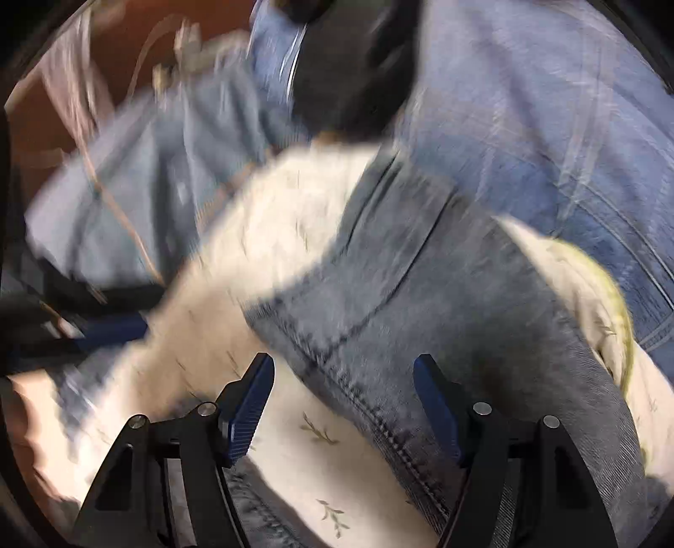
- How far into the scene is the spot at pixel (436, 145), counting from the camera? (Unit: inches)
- The depth is 7.0 in.
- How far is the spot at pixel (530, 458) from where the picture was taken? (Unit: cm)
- 4.9 cm.
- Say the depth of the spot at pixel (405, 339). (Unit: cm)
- The camera is 13.7 cm from the spot at pixel (405, 339).
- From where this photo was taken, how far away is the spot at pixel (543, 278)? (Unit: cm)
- Close to 13.8 cm.
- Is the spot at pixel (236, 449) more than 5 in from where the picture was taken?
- no
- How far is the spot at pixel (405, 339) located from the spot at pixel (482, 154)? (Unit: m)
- roughly 0.159 m
